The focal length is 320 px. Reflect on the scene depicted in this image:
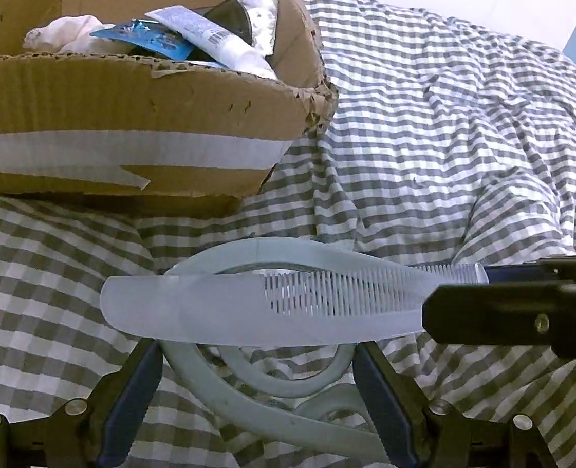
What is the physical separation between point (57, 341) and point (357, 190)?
0.788 feet

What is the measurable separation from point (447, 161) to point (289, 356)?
10.58 inches

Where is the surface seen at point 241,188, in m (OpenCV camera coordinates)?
(-0.030, -0.030, 0.201)

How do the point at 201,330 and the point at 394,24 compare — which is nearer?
the point at 201,330

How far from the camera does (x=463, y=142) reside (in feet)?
1.053

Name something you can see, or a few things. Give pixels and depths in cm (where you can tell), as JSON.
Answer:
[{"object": "folding comb", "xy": [269, 316]}, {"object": "box", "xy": [115, 116], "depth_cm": 11.5}, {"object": "bed", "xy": [475, 116], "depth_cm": 34.1}]

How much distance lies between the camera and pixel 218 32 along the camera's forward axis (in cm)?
15.4

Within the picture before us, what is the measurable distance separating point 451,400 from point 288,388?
0.430 feet

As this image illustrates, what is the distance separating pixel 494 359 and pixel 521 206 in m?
0.153

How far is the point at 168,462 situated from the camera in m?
0.098

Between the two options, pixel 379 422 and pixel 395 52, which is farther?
pixel 395 52

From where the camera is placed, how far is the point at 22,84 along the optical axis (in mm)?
79

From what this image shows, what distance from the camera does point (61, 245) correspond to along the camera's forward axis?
0.428 feet

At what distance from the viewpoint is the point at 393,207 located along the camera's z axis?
0.259 m

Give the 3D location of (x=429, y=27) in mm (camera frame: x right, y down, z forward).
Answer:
(220, -316, 366)

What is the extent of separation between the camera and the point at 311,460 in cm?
13.6

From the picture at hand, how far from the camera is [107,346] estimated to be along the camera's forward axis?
4.62 inches

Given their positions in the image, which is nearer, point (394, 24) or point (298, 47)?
point (298, 47)
